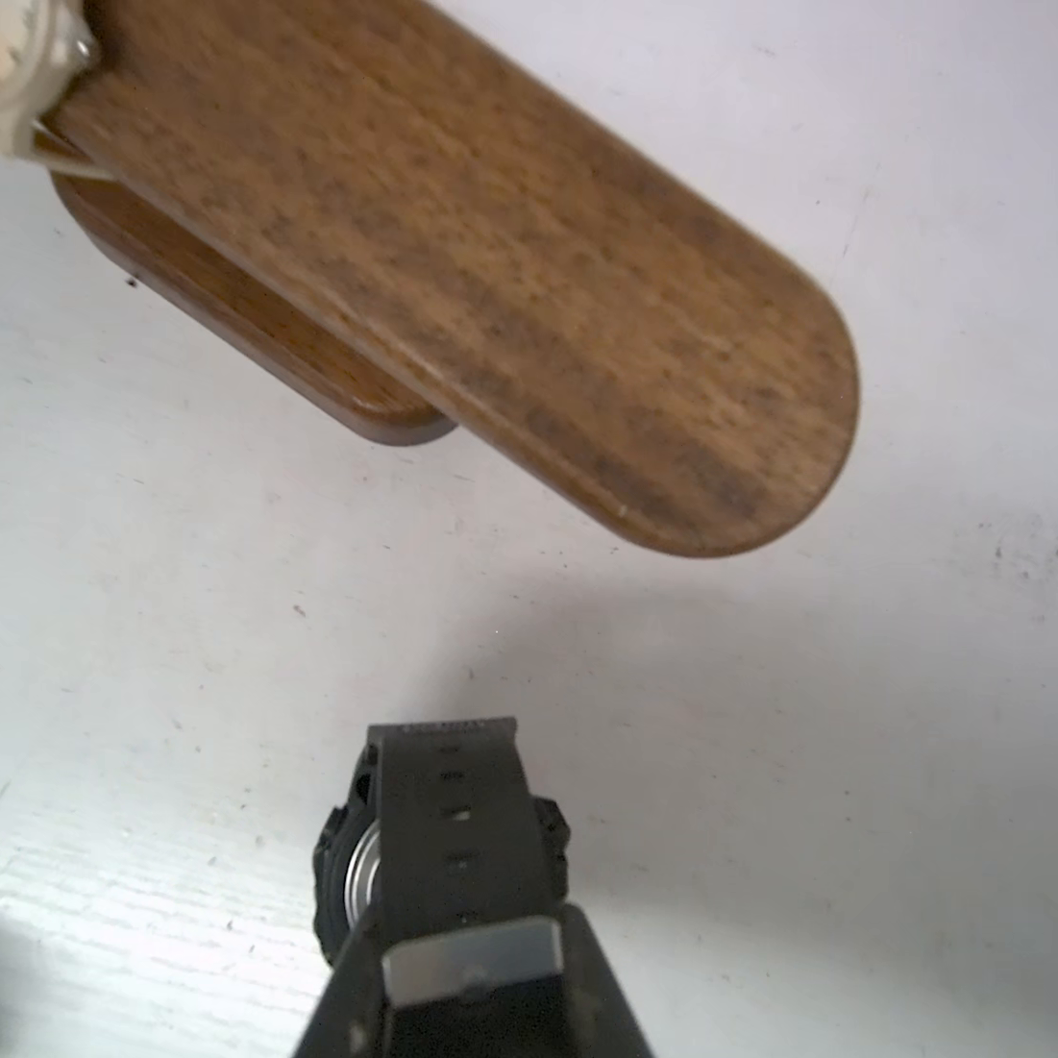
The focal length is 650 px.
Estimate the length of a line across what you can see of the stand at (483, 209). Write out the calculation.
Physical size ≈ 8.6 cm
Opposite edges: (337, 417), (563, 98)
Apparent size = sqrt((563 - 337)^2 + (417 - 98)^2) = 391 px
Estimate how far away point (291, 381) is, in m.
0.179
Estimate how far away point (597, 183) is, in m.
0.111
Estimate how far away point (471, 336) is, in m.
0.111
